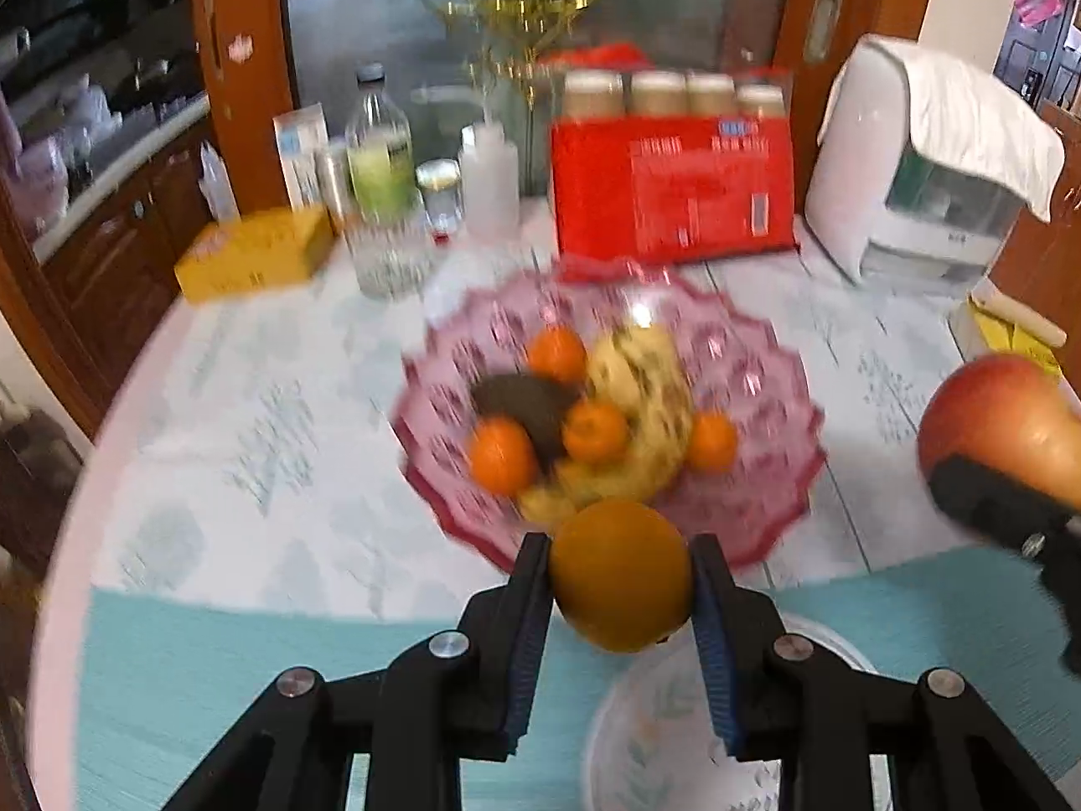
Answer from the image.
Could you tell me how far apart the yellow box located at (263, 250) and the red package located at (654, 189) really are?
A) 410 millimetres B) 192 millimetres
A
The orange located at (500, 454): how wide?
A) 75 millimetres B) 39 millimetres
B
